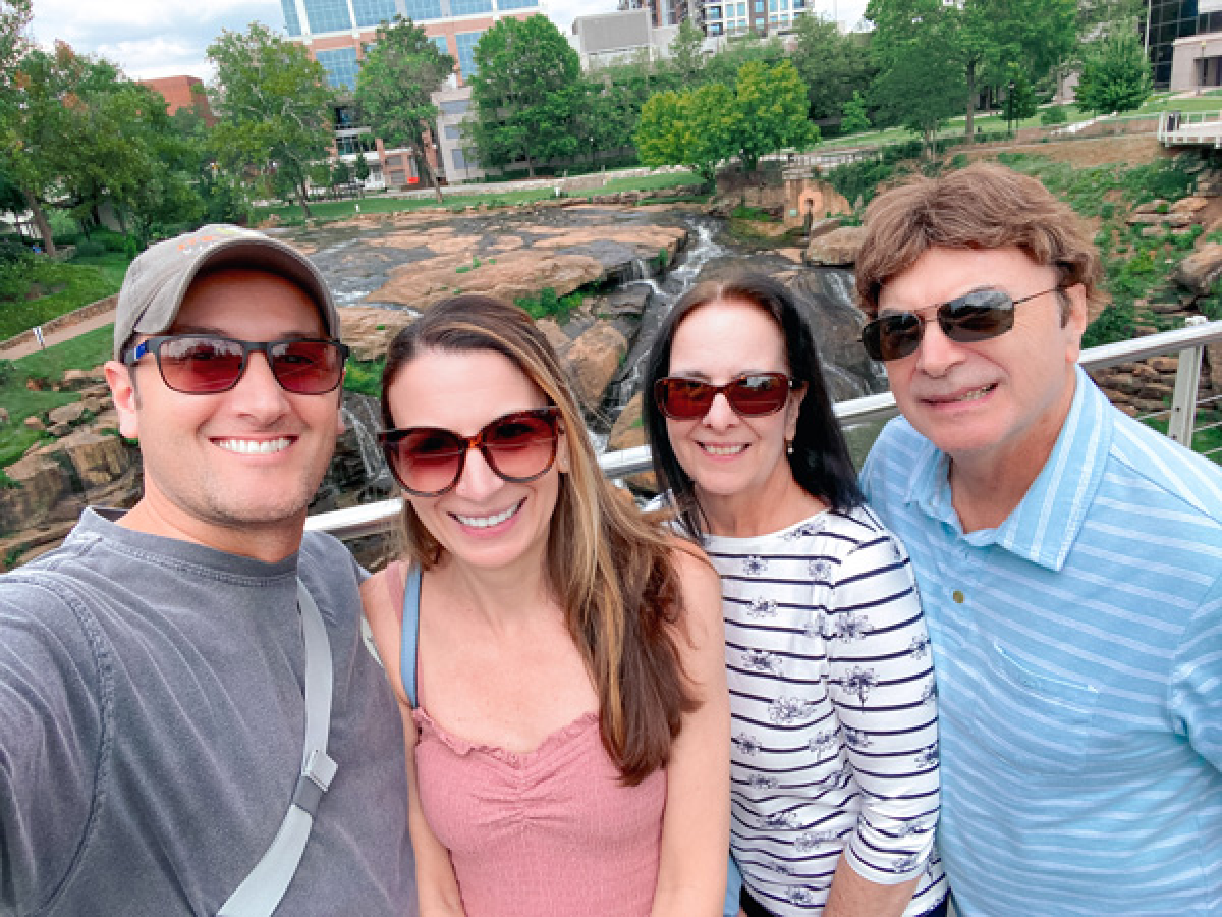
The depth of the railing post @ column 1186, row 392 is 2.1 m.
The depth gap between the spot at column 11, row 626 and the farther spot at column 966, row 212 is 0.2 m.
The depth at the spot at column 1159, row 455 is 1.4 m.
From the spot at column 1159, row 455 to the railing post @ column 1186, row 392 it is 0.9 m.
